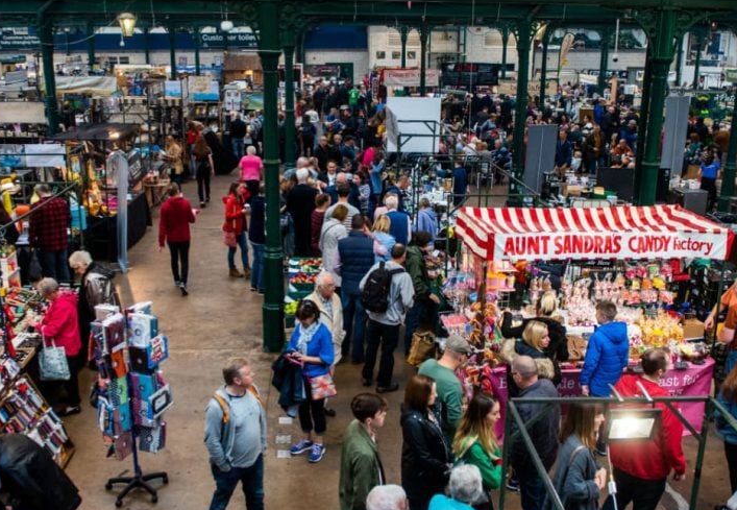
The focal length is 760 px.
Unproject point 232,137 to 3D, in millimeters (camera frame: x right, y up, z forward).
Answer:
(-3940, 3425, 21830)

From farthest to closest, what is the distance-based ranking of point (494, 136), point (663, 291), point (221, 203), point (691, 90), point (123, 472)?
point (691, 90), point (494, 136), point (221, 203), point (663, 291), point (123, 472)

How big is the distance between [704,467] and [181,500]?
192 inches

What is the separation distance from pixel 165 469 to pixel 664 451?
171 inches

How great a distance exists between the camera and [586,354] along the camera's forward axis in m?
7.17

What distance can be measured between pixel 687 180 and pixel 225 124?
47.0 feet

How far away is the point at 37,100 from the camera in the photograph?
20465 millimetres

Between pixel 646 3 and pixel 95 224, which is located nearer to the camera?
pixel 646 3

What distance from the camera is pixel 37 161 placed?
12432mm

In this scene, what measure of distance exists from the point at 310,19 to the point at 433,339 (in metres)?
4.71

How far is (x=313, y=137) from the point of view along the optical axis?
71.4 feet

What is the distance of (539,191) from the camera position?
1402 centimetres

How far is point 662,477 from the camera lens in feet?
17.6

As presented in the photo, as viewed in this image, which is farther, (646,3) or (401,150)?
(401,150)

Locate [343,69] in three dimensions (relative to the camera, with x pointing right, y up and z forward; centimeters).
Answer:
(-158, 1163, 4711)

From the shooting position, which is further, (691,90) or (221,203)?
(691,90)

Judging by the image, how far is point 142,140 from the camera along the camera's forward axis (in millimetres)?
19788

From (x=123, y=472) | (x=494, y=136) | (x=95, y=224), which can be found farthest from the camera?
(x=494, y=136)

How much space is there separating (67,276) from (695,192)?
11954 mm

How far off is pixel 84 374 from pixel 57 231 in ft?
8.75

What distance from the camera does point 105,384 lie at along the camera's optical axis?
6144 millimetres

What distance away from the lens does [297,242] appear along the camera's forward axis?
1180 cm

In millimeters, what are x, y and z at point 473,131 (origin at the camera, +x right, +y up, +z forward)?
(3401, 3987, 24453)
